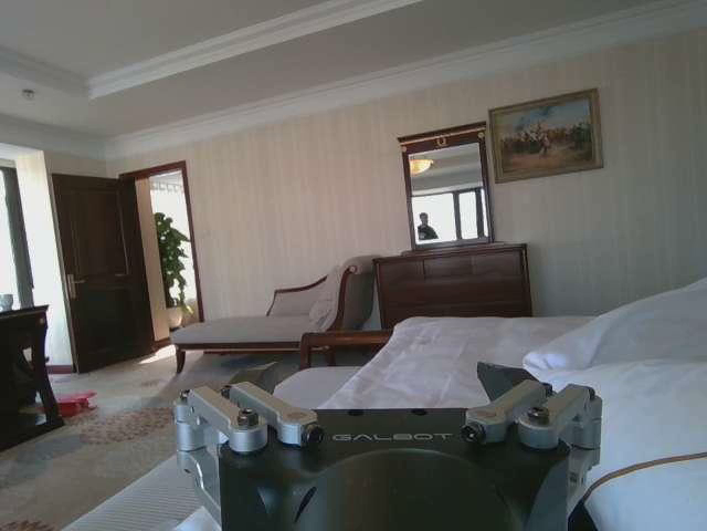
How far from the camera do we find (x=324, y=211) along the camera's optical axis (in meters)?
4.096

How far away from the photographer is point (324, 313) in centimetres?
353.5

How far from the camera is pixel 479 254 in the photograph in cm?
320.2

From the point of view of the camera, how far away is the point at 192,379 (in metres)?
3.638

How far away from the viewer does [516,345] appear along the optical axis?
1283 millimetres

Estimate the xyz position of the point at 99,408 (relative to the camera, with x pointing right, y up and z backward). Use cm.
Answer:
(-185.6, -99.7, -314.3)

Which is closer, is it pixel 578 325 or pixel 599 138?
pixel 578 325

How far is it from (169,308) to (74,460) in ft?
11.988

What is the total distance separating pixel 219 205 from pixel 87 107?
54.90 inches

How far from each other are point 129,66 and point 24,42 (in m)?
0.670

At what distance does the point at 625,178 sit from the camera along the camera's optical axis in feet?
10.682

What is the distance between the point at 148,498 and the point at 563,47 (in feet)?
12.615

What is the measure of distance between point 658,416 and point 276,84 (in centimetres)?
395.9

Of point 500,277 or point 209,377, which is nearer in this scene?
point 500,277

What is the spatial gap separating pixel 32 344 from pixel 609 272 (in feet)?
13.366

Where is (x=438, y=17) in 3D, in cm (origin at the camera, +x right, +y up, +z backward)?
(56.4, 173.1, -294.2)

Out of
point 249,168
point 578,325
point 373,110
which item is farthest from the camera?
point 249,168

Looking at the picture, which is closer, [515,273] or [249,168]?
[515,273]

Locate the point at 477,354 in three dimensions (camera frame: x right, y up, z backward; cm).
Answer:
(34.9, -23.6, -123.9)

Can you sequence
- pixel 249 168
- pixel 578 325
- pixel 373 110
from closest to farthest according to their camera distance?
1. pixel 578 325
2. pixel 373 110
3. pixel 249 168

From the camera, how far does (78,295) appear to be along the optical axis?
4.335 metres

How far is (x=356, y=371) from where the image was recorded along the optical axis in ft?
6.139

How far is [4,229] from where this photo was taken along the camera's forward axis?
4628 mm
